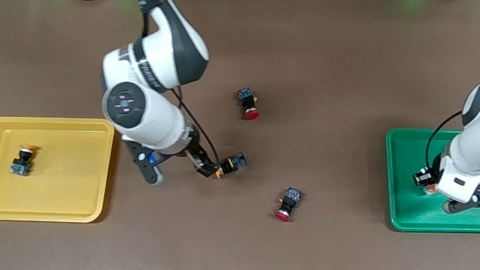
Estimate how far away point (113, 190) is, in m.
1.083
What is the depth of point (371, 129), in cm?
113.1
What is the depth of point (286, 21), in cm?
123.6
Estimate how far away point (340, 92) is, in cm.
116.1
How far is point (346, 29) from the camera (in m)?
1.233
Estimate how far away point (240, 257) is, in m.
1.021
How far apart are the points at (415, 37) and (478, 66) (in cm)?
18.5
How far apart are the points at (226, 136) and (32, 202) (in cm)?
50.4
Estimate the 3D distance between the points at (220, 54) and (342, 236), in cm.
58.2
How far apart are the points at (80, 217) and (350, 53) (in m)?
0.815
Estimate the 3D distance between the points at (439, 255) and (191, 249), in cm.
57.9
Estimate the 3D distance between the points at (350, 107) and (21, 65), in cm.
91.3
